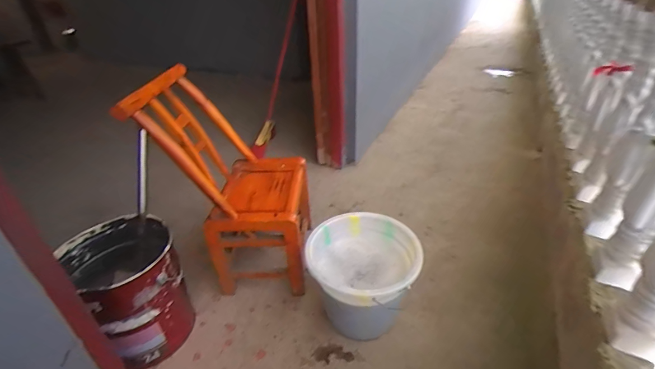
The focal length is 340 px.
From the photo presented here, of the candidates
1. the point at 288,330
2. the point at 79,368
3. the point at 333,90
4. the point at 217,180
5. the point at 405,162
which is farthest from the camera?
the point at 405,162

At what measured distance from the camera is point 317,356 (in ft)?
3.194

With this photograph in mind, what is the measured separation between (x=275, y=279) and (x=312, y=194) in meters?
0.552

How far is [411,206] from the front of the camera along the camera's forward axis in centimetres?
160.0

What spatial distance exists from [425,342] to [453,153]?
1.181 m

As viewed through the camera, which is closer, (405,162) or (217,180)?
(217,180)

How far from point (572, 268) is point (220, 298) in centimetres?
109.9

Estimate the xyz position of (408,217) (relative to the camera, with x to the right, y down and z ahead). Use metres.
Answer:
(0.361, 0.145, 1.525)

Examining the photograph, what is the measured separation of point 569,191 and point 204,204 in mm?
1449

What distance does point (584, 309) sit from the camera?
87.0 centimetres

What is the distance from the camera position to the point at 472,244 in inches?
53.47

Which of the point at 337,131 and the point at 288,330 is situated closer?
the point at 288,330

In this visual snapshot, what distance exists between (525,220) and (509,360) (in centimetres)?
64.3

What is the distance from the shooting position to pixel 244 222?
3.216ft

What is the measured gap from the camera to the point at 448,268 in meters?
1.222

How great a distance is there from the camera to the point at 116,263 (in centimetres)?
100.3

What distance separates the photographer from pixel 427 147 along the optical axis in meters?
1.947

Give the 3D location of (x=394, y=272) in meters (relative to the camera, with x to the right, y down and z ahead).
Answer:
(0.189, 0.249, 0.974)

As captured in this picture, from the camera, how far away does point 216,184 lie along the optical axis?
1.158 m

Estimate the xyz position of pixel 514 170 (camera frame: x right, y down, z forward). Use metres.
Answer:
(0.952, -0.070, 1.754)

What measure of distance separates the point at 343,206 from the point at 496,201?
2.245 ft

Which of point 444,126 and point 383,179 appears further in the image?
point 444,126

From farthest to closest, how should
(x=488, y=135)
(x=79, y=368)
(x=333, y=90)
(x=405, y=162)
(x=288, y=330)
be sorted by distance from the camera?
(x=488, y=135)
(x=405, y=162)
(x=333, y=90)
(x=288, y=330)
(x=79, y=368)
